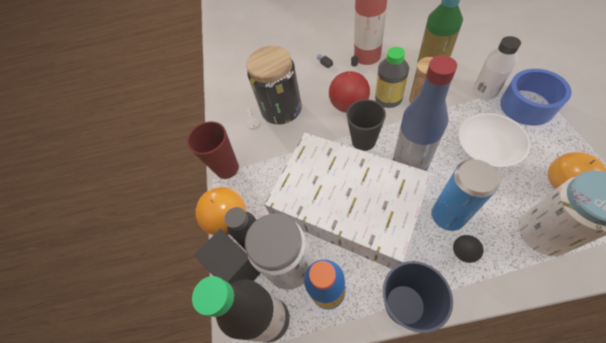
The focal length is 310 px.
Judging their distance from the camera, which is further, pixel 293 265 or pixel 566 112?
pixel 566 112

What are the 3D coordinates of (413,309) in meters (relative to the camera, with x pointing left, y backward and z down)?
(-0.154, -0.439, 0.193)

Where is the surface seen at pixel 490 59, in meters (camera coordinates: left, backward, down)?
(-0.325, -0.545, -0.194)

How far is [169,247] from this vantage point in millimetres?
1273

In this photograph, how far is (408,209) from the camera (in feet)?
1.495

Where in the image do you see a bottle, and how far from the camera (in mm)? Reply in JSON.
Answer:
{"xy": [325, 284], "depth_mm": 361}

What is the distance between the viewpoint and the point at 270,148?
0.611 metres

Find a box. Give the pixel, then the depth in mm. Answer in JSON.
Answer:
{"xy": [351, 198], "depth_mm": 475}

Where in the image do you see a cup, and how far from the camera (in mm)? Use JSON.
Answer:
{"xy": [417, 296], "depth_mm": 446}

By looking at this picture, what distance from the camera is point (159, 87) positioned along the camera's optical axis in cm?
175.1

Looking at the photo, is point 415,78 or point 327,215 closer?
point 327,215

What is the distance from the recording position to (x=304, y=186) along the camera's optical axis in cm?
49.5

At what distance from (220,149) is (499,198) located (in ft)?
1.492

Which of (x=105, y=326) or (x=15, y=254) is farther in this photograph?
(x=15, y=254)

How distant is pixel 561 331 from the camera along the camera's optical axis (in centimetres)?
97.4

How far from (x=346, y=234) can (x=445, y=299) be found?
14.5cm

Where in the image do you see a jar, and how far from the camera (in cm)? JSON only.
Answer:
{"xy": [279, 250], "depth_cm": 37.4}

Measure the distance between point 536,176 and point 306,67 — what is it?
0.487 m

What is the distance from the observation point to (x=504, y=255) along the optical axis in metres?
0.463

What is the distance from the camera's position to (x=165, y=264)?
123.9 centimetres

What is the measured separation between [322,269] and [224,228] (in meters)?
0.186
